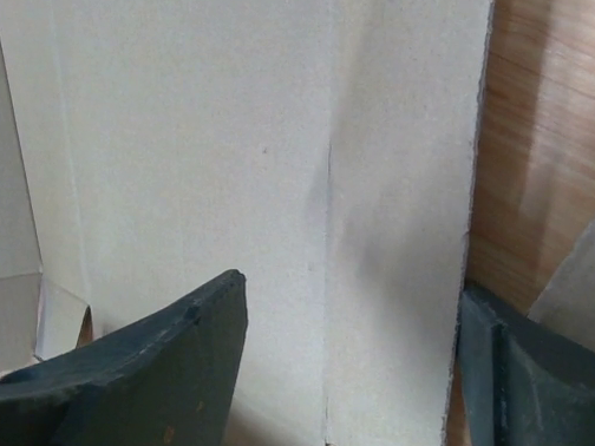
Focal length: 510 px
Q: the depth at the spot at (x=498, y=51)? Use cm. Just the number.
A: 12.3
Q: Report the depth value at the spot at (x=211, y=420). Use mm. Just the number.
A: 122
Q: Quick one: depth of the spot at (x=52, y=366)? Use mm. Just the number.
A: 89
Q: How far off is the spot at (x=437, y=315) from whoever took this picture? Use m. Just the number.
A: 0.143
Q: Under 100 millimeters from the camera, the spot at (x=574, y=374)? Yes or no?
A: Yes.
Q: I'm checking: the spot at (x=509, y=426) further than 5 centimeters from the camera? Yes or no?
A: Yes.
